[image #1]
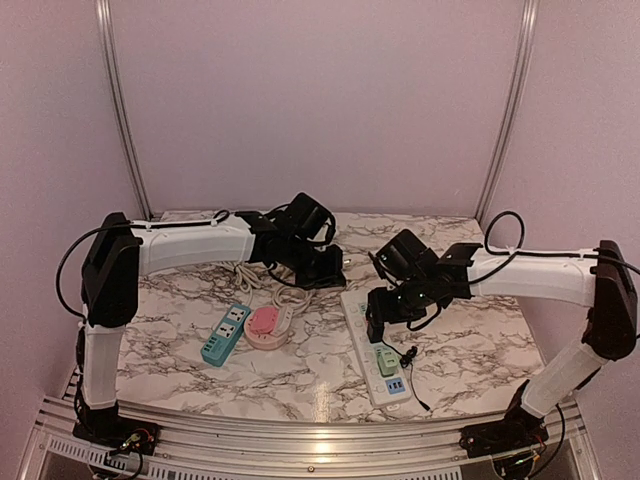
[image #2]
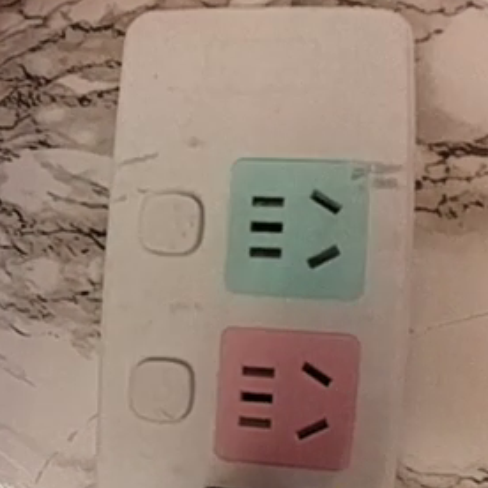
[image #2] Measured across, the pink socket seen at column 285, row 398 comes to 34 millimeters.
